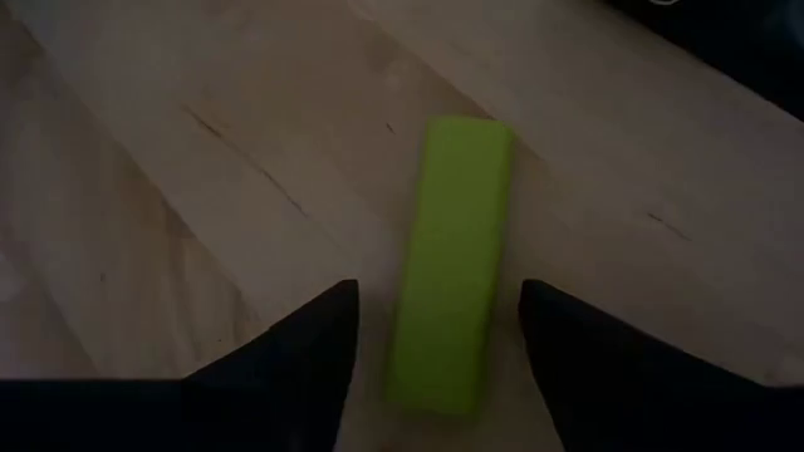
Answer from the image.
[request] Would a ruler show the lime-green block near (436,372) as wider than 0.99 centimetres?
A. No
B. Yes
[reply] B
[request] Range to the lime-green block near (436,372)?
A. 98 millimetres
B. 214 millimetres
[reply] A
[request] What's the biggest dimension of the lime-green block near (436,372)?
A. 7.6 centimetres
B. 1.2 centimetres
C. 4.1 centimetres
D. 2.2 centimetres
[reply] A
